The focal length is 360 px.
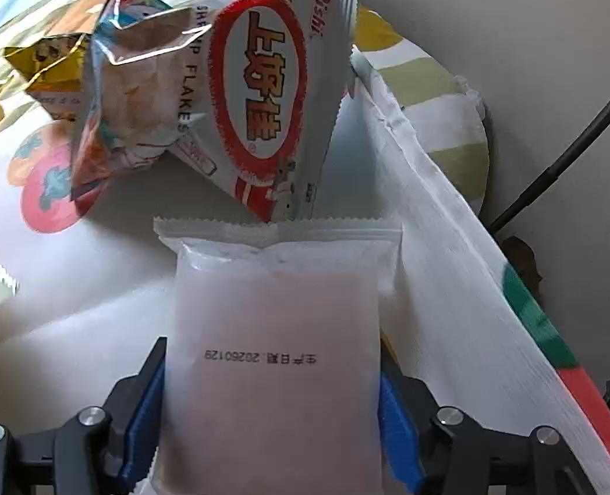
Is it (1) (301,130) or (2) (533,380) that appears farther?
(1) (301,130)

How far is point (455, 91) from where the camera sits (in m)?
0.425

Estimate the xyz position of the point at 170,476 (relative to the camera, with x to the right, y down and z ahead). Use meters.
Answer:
(-0.034, 0.060, 0.075)

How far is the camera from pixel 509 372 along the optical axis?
0.082 metres

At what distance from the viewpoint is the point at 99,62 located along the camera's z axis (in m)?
0.100

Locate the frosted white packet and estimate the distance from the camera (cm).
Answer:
[272, 383], 8.8 cm

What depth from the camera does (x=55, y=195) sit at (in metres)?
0.155

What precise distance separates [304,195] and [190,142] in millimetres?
50

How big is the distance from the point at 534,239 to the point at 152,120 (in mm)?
685

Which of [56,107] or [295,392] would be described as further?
[56,107]

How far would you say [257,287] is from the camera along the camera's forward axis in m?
0.100

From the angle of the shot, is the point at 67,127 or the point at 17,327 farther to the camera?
the point at 67,127

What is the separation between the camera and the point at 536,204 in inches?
21.68

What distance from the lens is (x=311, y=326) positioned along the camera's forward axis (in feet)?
0.316

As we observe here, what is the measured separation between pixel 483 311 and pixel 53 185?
0.205 meters

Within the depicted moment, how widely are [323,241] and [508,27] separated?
60.2 centimetres

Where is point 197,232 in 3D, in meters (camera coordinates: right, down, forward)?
(-0.033, -0.005, 0.107)

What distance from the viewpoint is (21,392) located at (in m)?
0.111
